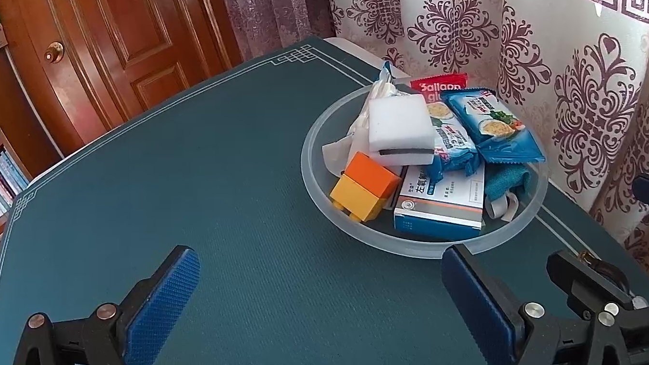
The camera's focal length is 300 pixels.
the white sponge block width (m): 0.044
farther target (the white sponge block, the bowl): bowl
the cracker packet seen at (x=500, y=134) depth (from camera) (m): 0.192
